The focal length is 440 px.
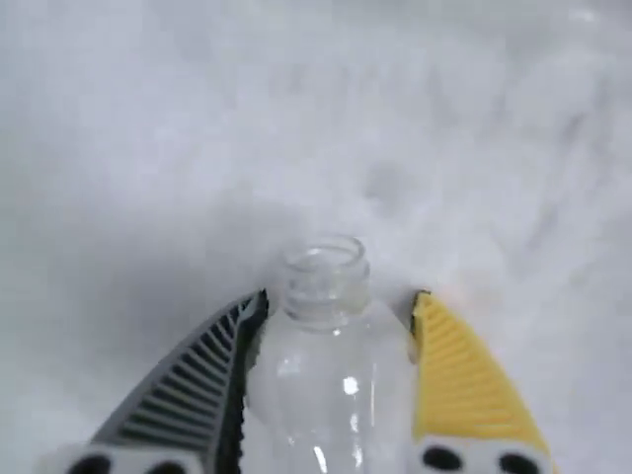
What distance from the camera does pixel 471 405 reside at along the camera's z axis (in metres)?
0.086

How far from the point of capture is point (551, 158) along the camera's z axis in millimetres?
111

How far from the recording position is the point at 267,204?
0.116m

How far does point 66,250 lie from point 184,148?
45 millimetres

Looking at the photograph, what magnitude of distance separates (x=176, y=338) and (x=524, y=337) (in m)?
0.102

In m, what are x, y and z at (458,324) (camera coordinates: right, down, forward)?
(0.034, 0.021, 0.108)

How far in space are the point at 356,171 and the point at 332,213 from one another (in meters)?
0.013

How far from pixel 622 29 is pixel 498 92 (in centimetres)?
3.0

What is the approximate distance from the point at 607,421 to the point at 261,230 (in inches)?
4.92

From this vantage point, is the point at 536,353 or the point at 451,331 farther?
the point at 536,353

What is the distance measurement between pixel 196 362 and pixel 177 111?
5.9cm

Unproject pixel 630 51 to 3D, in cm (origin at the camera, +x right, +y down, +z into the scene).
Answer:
(7.2, -4.3, 10.2)

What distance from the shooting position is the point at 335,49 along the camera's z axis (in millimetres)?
103

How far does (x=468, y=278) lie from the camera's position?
0.123m

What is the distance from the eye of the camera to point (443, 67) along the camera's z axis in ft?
0.341

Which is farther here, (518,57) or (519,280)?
(519,280)

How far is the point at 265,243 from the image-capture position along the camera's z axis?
12.0 cm

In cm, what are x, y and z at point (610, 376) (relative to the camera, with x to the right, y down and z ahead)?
(8.9, 4.2, 13.5)

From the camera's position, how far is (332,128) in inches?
4.30

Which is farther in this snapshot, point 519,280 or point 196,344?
point 519,280

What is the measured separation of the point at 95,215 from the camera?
0.387 feet
